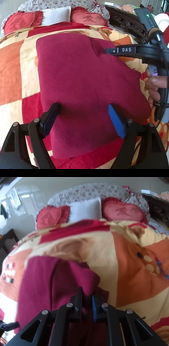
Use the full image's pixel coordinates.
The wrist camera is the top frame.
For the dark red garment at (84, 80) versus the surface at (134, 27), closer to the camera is the dark red garment at (84, 80).
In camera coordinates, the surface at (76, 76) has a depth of 5.1 inches.
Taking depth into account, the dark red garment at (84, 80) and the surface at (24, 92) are 5.7 inches apart.
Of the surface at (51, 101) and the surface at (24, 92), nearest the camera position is the surface at (51, 101).
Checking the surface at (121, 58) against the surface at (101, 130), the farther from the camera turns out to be the surface at (121, 58).
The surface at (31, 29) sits 10.1 inches from the camera.
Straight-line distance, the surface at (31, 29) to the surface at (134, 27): 43.3 inches.
